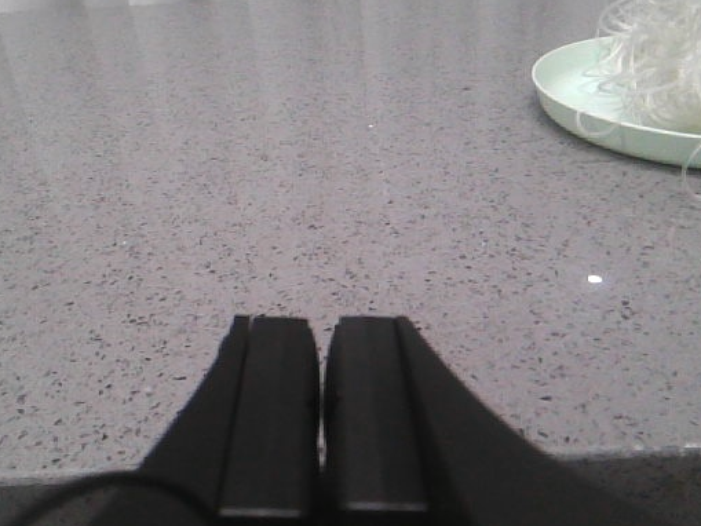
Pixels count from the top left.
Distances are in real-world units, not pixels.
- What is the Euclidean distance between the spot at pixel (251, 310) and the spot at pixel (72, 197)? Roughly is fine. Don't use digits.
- Six inches.
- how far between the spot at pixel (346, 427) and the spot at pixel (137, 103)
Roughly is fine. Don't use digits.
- Sixteen inches.
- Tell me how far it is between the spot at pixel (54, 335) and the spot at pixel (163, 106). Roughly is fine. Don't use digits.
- Nine inches.
